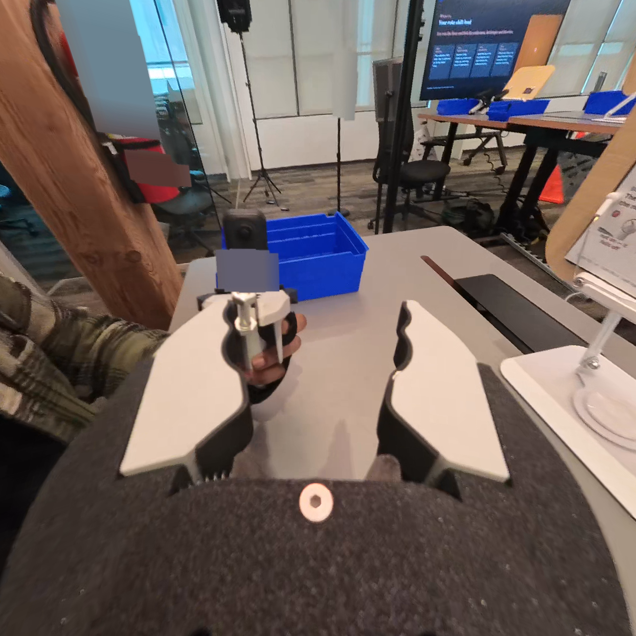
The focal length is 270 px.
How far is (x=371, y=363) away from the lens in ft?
1.389

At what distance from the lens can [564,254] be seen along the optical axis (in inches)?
12.80

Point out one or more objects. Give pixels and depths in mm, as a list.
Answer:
- grey table (396, 275): 616 mm
- wooden post (69, 206): 599 mm
- bolt (244, 311): 167 mm
- blue bin (316, 272): 506 mm

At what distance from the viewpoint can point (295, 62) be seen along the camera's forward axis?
154.90 inches

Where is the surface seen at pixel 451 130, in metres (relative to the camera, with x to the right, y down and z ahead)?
(1.385, -1.937, 2.759)

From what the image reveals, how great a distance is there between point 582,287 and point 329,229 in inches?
19.54

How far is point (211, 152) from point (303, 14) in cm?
220.5

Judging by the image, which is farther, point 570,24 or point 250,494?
point 570,24

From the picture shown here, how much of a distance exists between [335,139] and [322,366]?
17.259 feet

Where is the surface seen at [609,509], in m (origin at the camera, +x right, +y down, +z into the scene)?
(0.293, 0.193, 0.268)

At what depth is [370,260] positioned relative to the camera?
26.49 inches

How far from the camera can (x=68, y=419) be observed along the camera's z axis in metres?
0.285

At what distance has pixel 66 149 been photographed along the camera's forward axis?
537mm

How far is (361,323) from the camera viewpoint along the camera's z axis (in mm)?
497

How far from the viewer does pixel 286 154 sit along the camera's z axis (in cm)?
462.5

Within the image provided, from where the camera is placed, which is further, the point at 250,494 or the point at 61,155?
the point at 61,155

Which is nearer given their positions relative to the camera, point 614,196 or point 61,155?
point 614,196
